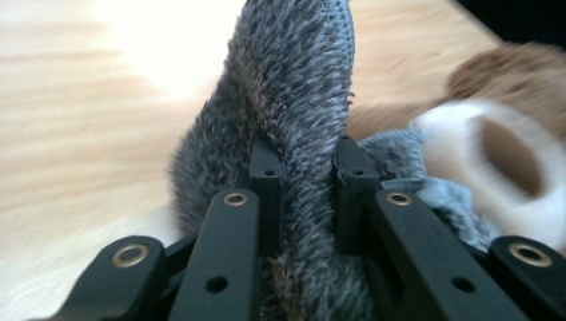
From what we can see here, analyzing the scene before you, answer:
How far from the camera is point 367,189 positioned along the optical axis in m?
0.082

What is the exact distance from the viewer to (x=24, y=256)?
0.459 ft

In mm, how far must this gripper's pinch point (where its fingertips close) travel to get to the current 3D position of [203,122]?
45

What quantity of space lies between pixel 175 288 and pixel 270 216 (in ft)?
0.104

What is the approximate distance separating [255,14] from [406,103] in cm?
22.5

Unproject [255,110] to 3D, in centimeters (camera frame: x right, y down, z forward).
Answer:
(-1.0, -1.9, 10.9)

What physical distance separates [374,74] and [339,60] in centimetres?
22.3

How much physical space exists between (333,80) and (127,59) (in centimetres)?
19.6

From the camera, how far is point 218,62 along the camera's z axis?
0.247m

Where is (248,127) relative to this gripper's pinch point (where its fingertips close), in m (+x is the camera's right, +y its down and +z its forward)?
(-0.018, -0.009, 0.009)

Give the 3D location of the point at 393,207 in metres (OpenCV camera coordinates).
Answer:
(0.027, 0.012, 0.072)

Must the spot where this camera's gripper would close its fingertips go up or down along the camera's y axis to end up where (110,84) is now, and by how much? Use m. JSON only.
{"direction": "up", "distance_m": 0.050}

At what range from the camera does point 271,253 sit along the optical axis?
0.089 metres

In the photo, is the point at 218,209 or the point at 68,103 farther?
the point at 68,103

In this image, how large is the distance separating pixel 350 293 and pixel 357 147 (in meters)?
0.046

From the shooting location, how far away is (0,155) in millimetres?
162

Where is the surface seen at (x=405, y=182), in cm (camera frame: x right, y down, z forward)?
(4.4, 0.8, 10.4)

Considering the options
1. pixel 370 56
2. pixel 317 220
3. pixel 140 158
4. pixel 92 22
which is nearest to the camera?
pixel 317 220

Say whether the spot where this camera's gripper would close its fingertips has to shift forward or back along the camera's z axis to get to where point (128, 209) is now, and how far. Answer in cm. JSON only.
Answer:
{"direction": "forward", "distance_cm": 5.7}

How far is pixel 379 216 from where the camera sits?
72 millimetres

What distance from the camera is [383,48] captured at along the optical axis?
1.076ft

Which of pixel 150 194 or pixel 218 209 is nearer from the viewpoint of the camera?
pixel 218 209

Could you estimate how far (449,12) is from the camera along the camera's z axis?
43.1 centimetres

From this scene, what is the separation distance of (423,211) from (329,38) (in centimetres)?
6.0

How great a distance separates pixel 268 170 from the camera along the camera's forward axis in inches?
3.39

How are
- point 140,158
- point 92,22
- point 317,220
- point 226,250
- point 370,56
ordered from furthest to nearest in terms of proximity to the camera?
point 370,56, point 92,22, point 140,158, point 317,220, point 226,250

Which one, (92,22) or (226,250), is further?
(92,22)
